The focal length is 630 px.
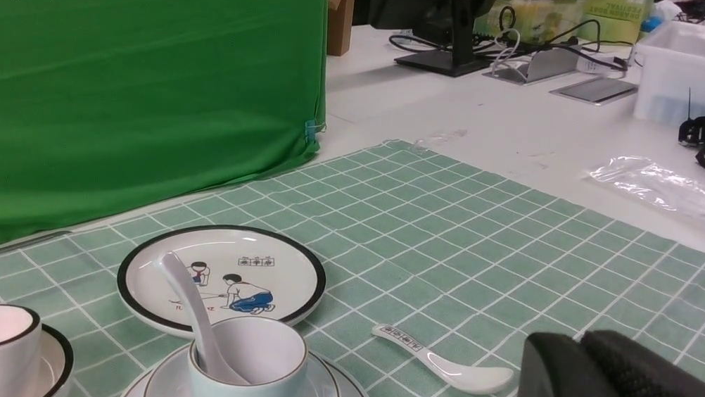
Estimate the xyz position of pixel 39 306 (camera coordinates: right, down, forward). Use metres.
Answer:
(-0.272, 0.094, 0.543)

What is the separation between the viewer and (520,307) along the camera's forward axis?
63.7 centimetres

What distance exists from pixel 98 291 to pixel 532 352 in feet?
1.756

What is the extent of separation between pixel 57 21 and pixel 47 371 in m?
0.347

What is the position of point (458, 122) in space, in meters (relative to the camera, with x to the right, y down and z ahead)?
(0.196, -0.141, 1.192)

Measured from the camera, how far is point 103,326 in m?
0.529

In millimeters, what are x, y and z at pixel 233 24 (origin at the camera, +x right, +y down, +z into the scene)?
(-140, -205, 751)

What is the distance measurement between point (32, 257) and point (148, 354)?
7.71 inches

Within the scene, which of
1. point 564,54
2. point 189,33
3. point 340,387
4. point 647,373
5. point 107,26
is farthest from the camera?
point 564,54

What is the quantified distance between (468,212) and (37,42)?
0.533 meters

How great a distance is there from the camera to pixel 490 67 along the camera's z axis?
1650mm

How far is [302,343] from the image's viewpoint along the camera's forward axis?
14.96 inches

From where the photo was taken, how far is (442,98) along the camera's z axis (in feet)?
4.381

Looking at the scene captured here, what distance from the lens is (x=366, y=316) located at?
59.1cm

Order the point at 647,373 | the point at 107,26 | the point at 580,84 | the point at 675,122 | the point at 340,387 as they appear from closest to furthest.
the point at 647,373, the point at 340,387, the point at 107,26, the point at 675,122, the point at 580,84

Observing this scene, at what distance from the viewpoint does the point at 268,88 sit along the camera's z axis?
32.77 inches

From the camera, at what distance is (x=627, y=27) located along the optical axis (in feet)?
6.527

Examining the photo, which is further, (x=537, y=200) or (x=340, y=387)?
(x=537, y=200)

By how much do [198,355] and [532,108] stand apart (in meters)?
1.112

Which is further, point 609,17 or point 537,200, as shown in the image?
point 609,17

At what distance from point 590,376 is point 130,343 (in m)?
0.477

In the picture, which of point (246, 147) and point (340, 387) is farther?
point (246, 147)

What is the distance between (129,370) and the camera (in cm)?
48.3
